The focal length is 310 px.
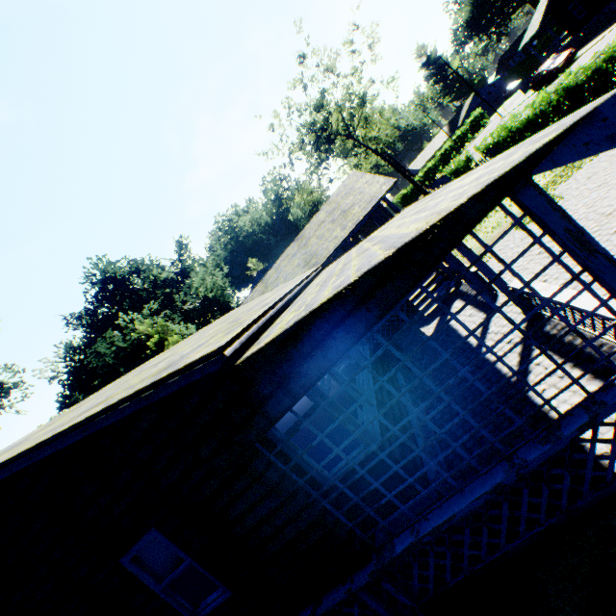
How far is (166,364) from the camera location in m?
4.84

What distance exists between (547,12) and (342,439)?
4924 centimetres

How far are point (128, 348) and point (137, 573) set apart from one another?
36.4m

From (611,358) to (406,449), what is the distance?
3.46 m

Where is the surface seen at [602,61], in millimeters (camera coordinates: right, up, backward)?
(11479, 9638, -12023)

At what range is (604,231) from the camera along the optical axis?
7121mm

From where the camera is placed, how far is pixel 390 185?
11836 mm

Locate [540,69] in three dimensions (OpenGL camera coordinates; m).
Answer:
(22.72, 23.29, -30.11)

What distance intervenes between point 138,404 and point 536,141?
16.0 ft

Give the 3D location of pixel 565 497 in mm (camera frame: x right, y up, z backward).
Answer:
(3084, -2266, -3689)

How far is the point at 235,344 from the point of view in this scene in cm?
353

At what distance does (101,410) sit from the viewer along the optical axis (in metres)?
3.54

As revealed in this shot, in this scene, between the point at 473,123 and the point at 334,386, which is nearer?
the point at 334,386

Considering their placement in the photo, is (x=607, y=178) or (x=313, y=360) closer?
(x=313, y=360)

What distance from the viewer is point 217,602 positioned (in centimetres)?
479

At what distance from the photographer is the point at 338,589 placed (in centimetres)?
433

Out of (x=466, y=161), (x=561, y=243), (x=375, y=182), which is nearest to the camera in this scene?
(x=561, y=243)

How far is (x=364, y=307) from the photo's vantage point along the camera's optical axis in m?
2.95

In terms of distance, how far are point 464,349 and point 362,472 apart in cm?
562

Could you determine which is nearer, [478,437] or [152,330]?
[478,437]

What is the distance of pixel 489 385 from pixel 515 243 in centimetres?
643

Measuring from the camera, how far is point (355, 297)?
9.65 ft

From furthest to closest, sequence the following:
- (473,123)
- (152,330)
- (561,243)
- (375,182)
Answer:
(473,123)
(152,330)
(375,182)
(561,243)
